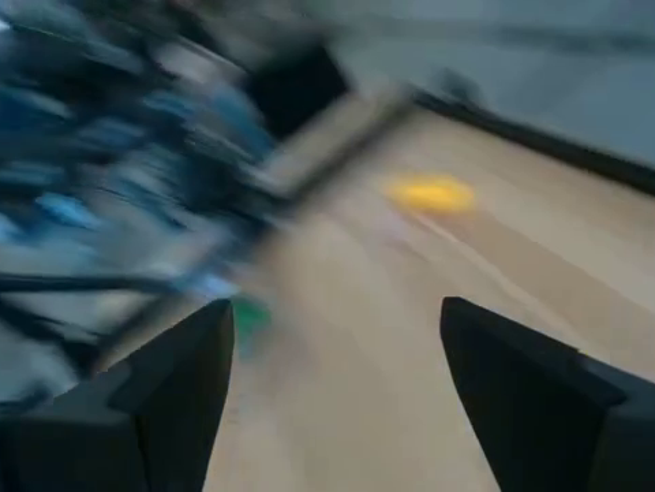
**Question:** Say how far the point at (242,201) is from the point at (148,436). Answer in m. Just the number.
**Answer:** 0.674

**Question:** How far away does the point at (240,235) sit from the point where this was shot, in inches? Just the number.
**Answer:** 29.0

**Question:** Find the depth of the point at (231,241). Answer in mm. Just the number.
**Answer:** 734

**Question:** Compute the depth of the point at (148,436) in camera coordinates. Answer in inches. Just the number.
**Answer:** 2.3

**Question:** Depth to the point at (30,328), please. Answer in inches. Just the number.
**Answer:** 25.8

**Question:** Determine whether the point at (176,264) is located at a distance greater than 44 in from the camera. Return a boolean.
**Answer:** False

